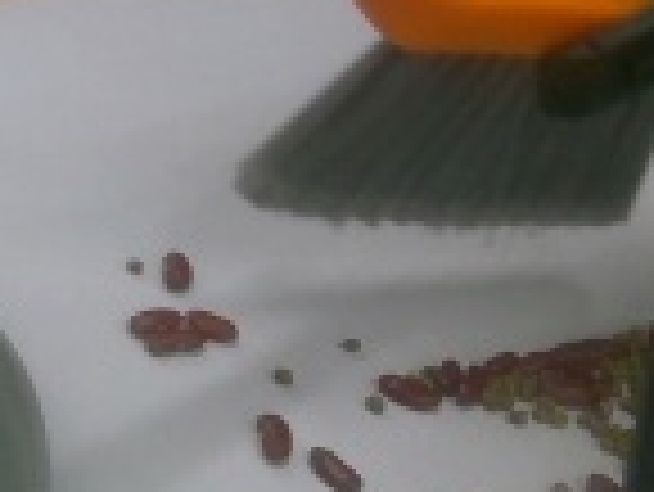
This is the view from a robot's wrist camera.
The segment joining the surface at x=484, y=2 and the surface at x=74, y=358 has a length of 13.4 centimetres.
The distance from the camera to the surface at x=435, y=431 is 27.2 centimetres.
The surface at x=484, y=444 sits 27.4 centimetres from the camera.
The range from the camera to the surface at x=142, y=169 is 34.8 centimetres.
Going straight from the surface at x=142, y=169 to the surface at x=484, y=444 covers 15.3 centimetres.
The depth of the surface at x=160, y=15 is 48.7 centimetres.
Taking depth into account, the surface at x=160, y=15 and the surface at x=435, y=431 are 29.1 centimetres apart.
